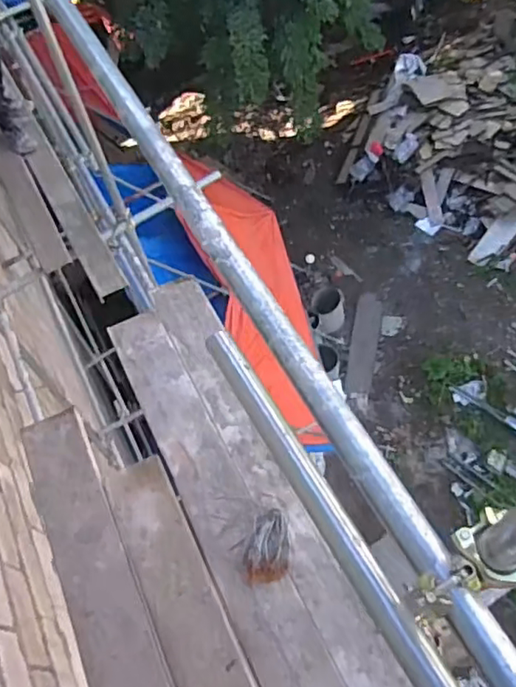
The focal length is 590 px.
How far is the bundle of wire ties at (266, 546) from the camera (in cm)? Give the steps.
Edge pixels: (269, 509), (269, 583)
Real size ≈ 16.9 cm
Size in the image = 583 - 509 = 74 px
Distance from the camera = focal length × real size / size in the image = 590 × 16.9 / 74 = 134.7 cm
